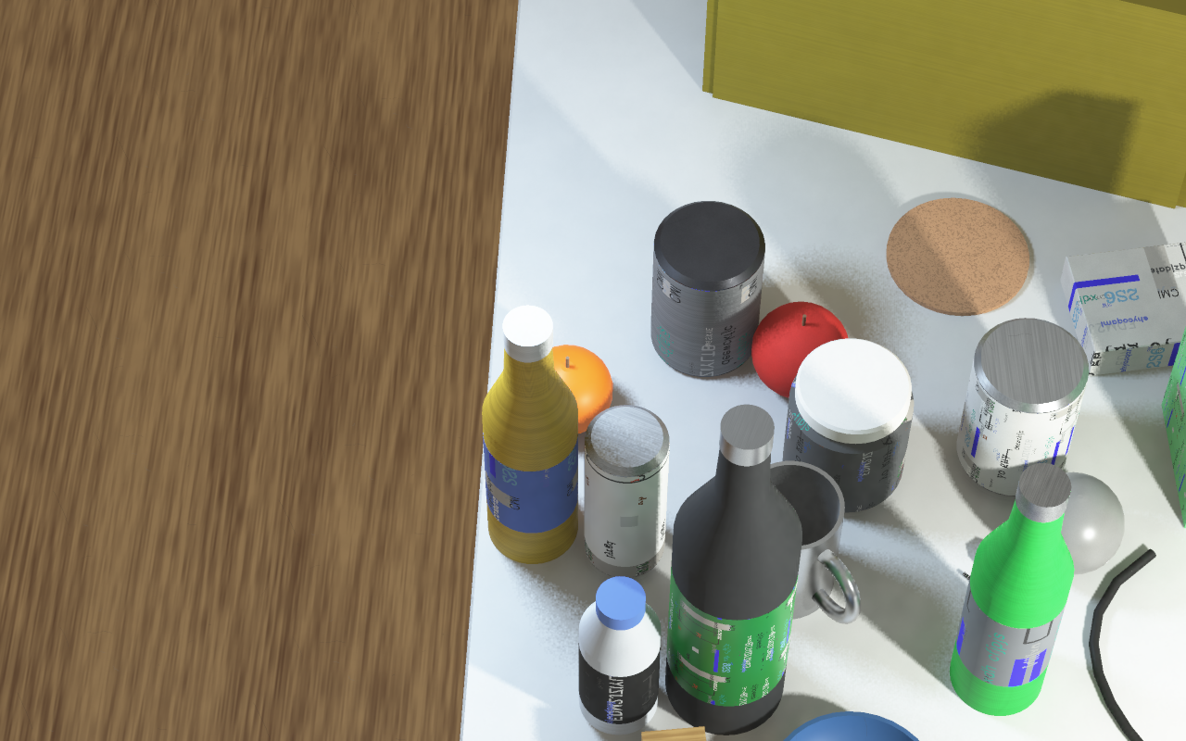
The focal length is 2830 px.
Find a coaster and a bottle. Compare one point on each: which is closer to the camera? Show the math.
Coaster: at (957, 257), depth ≈ 199.8 cm
Bottle: at (1015, 599), depth ≈ 168.2 cm
Compare the depths: 168.2 < 199.8
Closer to the camera: bottle
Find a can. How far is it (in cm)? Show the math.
Pixel: (625, 490)
Opposite edges: (585, 491), (666, 491)
Span in the image = 666 - 585 = 81 px
Real span ≈ 5.1 cm
Distance from the camera = focal length · real span / span in the image = 2830 · 5.1 / 81 = 178.2 cm
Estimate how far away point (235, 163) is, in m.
3.022
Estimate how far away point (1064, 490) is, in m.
1.623
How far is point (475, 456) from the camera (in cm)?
281.6
